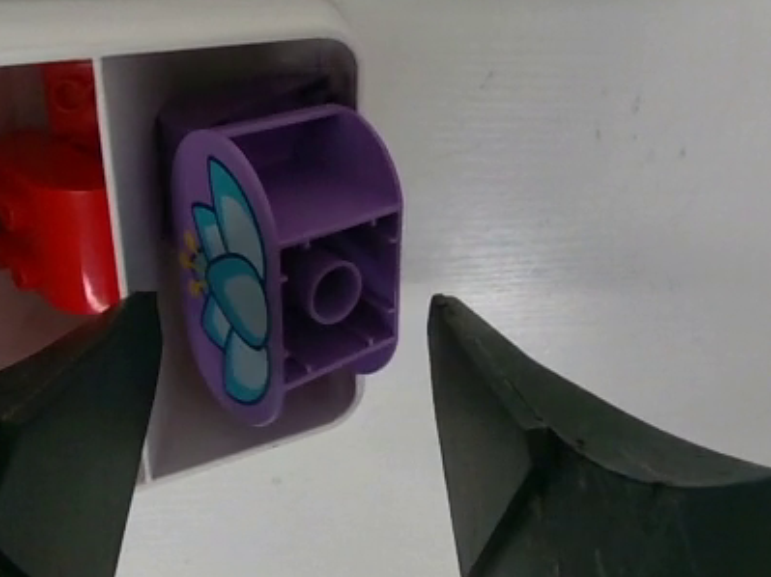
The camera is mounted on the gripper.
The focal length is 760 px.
Check whether the end effector's approach axis comes within 0.03 m of the purple lego seen at <285, 197>. Yes or no? Answer: yes
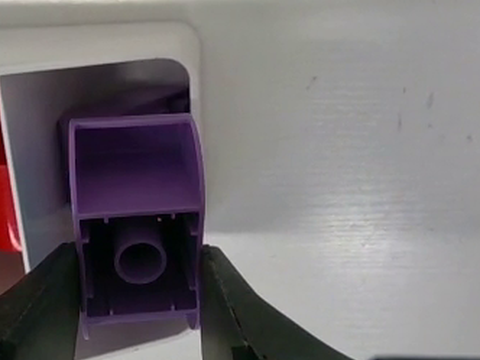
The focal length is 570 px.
Check whether the end effector's approach axis comes within 0.03 m of the purple lego seen at <135, 165>. Yes or no? Answer: yes
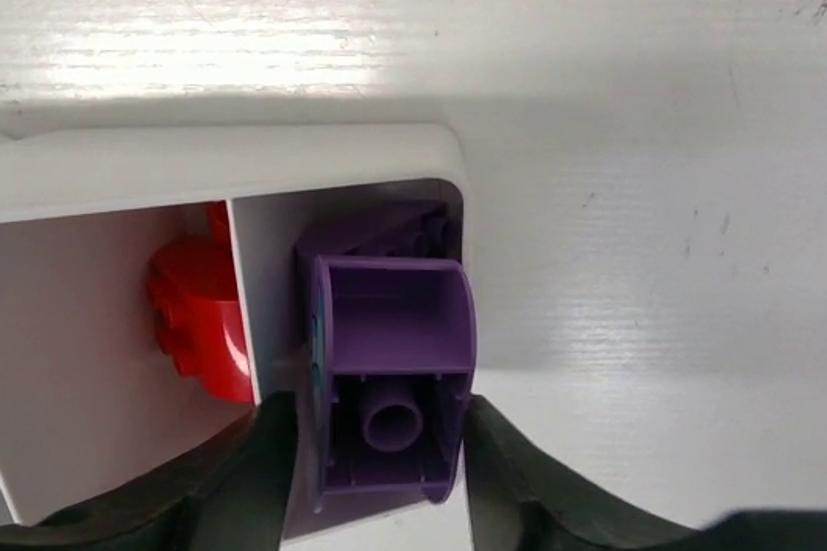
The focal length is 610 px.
Check whether the end effector's approach axis comes within 0.03 m of the red lego seen at <191, 278>. Yes or no? Answer: no
